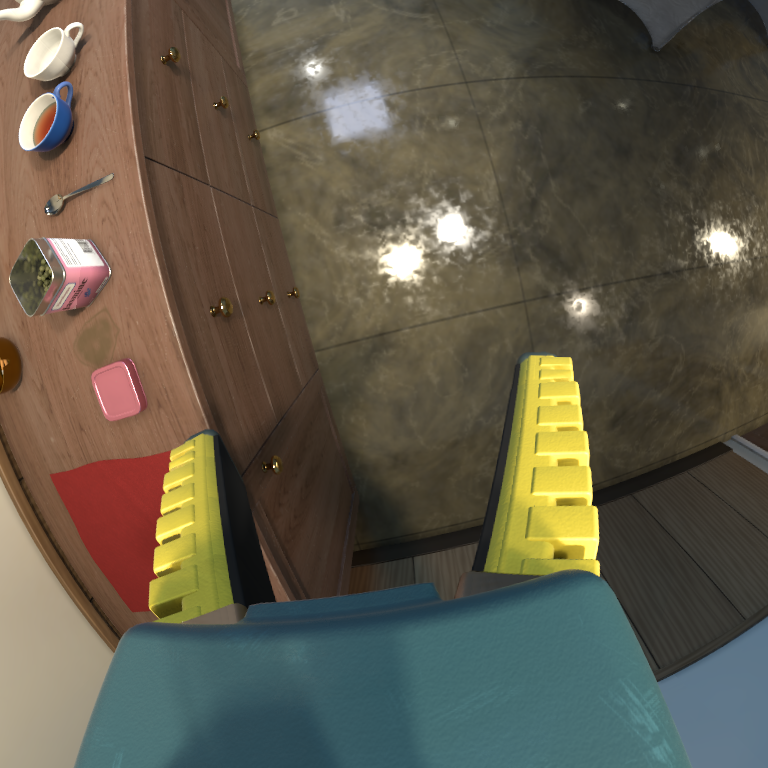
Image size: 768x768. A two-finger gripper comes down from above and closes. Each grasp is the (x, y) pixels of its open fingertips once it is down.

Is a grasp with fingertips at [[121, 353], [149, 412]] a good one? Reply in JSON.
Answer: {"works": true}

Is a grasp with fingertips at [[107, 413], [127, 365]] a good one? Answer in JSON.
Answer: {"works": false, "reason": "finger_hits_object"}

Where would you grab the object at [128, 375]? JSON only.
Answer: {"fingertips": [[108, 359], [133, 418]]}

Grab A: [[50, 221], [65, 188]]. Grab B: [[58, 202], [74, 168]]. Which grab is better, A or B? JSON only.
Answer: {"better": "A", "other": "slips"}

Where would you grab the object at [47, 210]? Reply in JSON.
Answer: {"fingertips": [[53, 192], [59, 219]]}

